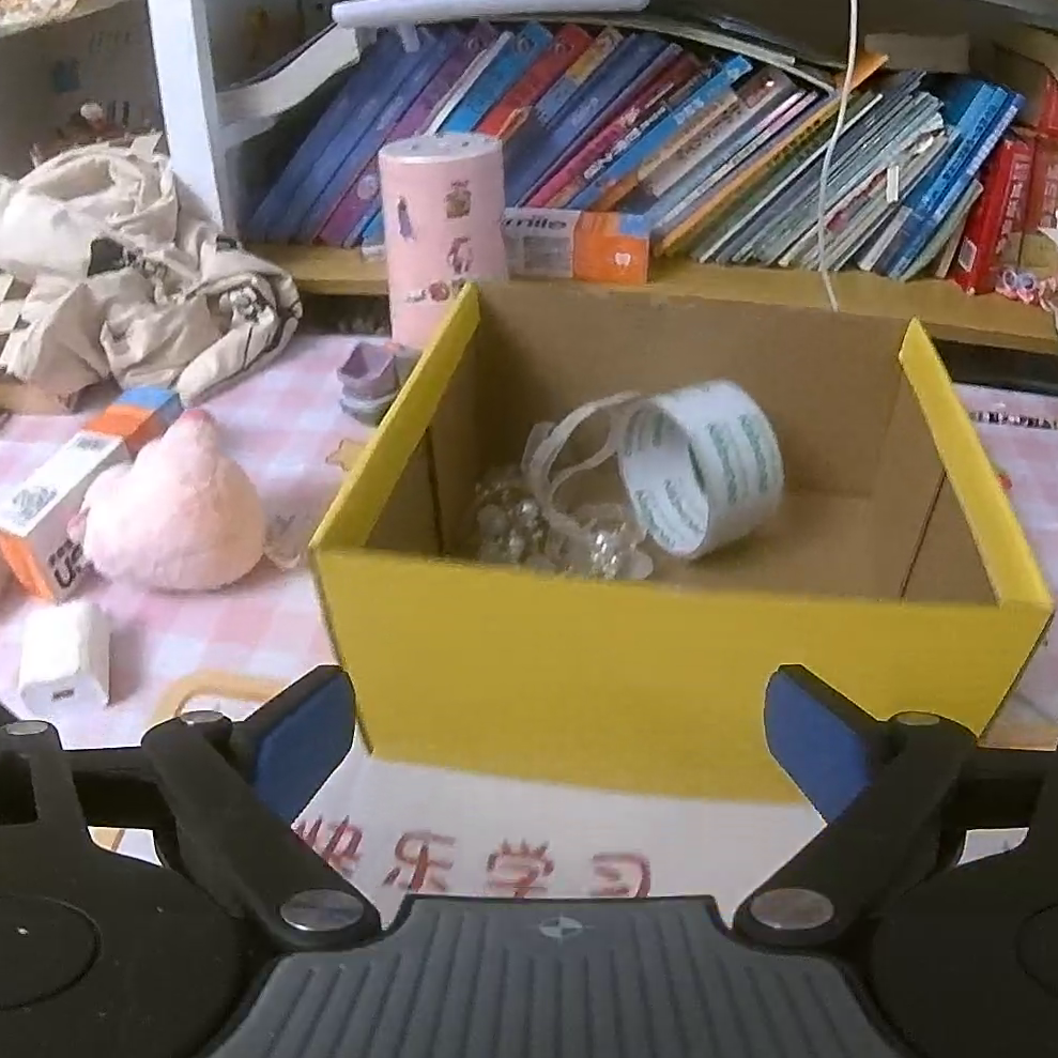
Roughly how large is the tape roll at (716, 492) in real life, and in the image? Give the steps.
Real size ~ 7.6 cm
Edge pixels: (677, 391), (726, 543)
Size in the image = sqrt((726 - 677)**2 + (543 - 391)**2) = 160 px
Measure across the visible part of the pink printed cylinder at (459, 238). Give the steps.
Real size ~ 7.6 cm
Edge pixels: (385, 244), (501, 235)
Size in the image = sqrt((501 - 385)**2 + (244 - 235)**2) = 116 px
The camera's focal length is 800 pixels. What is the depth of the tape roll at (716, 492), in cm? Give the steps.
Depth = focal length * real size / size in the image = 800 * 7.6 / 160 = 38.0 cm
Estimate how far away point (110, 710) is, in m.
0.323
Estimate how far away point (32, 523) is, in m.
0.351
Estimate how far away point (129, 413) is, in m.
0.431
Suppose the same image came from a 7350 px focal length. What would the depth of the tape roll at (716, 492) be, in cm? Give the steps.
Depth = focal length * real size / size in the image = 7350 * 7.6 / 160 = 349.1 cm
